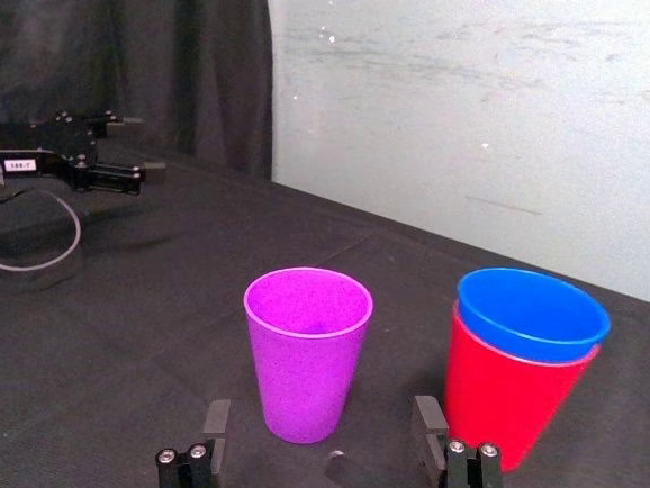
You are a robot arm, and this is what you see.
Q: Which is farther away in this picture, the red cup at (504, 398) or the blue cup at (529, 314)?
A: blue cup
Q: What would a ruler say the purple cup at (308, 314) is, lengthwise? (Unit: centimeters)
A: 9
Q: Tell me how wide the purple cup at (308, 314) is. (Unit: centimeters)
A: 5
